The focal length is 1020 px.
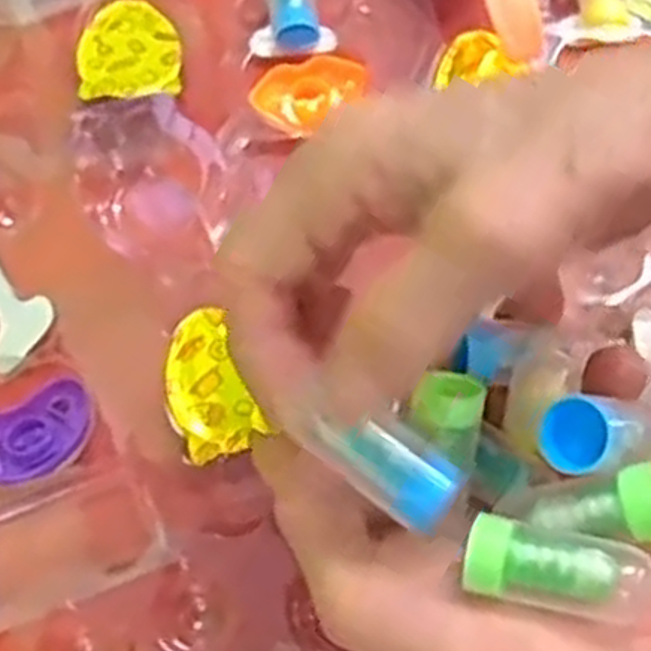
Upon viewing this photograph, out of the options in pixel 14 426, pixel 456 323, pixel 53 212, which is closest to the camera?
pixel 456 323

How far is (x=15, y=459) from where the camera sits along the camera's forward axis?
352mm

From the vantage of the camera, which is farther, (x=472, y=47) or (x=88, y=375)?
(x=472, y=47)

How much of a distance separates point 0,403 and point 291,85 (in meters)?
0.17

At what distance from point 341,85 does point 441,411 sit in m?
0.19

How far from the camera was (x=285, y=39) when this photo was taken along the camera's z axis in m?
0.42

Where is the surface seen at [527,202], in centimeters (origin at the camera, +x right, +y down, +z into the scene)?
(4.2, -2.6, 21.1)

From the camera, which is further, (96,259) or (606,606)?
(96,259)

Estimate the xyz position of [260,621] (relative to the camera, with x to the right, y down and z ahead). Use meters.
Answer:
(-0.021, 0.096, 0.330)

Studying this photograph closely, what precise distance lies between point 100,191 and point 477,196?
0.728ft

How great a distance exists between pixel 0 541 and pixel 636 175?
0.23 metres

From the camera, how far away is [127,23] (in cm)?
42.0

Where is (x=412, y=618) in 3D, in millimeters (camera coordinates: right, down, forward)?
(22, 72, 247)

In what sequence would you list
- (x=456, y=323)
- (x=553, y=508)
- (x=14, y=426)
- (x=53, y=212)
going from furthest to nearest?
(x=53, y=212), (x=14, y=426), (x=553, y=508), (x=456, y=323)

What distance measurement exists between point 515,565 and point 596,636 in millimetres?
26

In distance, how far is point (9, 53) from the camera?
42.7 centimetres

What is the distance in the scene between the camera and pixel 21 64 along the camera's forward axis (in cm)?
42.5

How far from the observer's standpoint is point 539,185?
0.692 ft

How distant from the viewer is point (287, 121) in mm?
407

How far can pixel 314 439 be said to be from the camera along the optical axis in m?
0.24

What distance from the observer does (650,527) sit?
0.804ft

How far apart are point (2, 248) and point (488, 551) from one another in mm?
232

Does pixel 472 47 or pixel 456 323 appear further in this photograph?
pixel 472 47
